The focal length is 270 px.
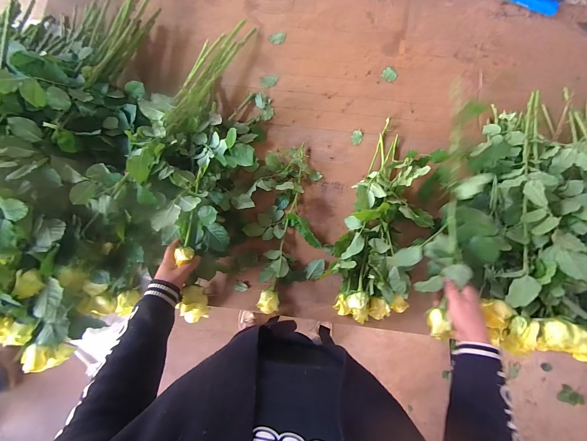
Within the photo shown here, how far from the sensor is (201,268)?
0.53 m

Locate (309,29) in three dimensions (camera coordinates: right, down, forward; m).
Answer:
(0.045, -0.522, 0.744)

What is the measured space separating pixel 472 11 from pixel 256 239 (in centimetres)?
87.4

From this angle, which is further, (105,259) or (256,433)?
(105,259)

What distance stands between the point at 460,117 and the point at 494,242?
0.26 metres

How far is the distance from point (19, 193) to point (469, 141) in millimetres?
963

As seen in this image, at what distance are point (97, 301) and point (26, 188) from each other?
0.829 feet

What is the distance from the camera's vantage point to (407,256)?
518mm

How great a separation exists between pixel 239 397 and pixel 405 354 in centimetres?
121.5

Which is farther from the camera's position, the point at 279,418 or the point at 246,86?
the point at 246,86

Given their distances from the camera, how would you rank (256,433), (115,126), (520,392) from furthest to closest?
1. (520,392)
2. (115,126)
3. (256,433)

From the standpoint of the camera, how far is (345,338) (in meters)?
1.27

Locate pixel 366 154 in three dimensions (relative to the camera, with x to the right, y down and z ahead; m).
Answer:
(0.178, -0.162, 0.669)

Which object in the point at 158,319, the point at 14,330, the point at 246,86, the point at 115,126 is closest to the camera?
the point at 158,319

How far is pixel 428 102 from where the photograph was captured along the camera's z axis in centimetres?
69.1

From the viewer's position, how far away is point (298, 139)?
2.249 ft

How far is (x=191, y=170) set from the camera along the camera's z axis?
595mm

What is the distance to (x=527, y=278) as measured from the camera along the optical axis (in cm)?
46.0

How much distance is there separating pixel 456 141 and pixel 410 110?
0.17m

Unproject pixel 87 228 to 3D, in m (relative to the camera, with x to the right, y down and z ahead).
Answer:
(-0.408, 0.017, 0.537)

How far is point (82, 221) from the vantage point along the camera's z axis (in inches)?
21.16

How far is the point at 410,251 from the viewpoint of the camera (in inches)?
20.34
